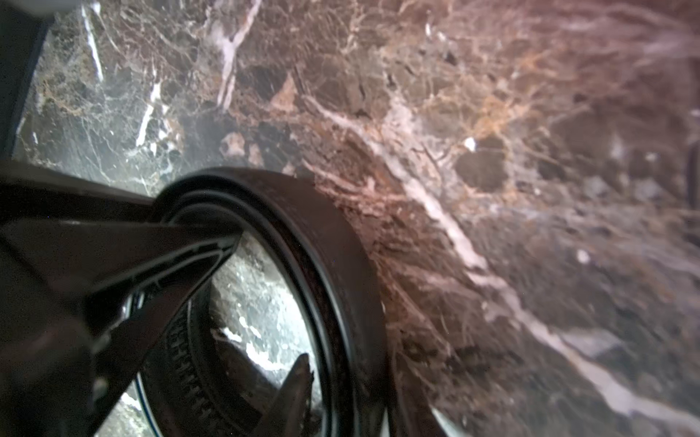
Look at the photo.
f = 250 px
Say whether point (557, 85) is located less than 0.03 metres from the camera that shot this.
no
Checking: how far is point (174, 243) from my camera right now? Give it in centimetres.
8.3 centimetres
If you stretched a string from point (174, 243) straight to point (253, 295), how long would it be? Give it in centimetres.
5.4 centimetres
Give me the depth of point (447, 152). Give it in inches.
3.5 inches
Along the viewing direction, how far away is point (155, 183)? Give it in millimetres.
151 millimetres
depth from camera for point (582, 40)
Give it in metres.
0.072 metres
